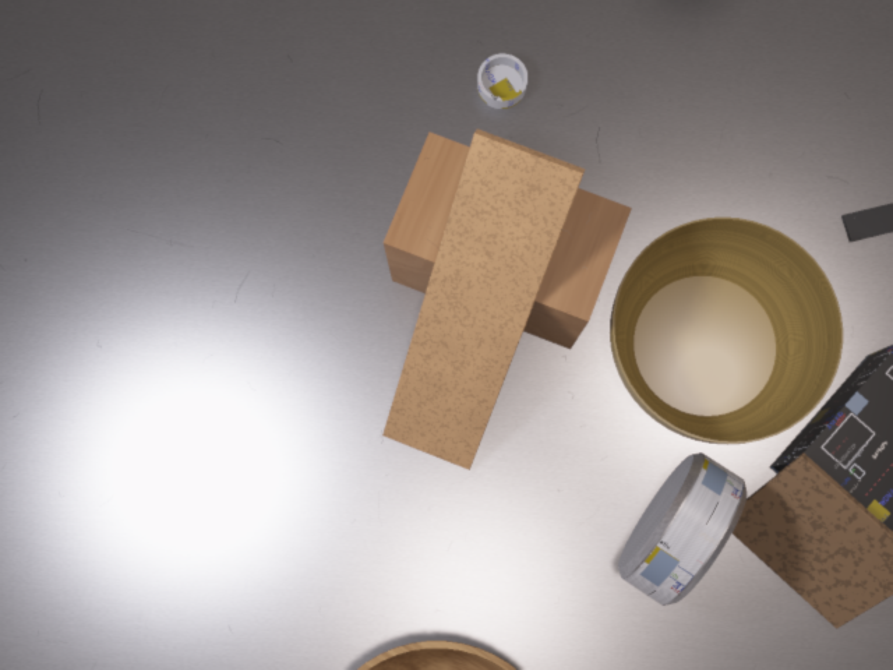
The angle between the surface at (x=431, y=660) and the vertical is 38°.
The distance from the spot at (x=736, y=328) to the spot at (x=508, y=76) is 218mm.
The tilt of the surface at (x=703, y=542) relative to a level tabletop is 7°.
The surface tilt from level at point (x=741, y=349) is 0°.
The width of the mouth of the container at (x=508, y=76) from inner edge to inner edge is 27mm.
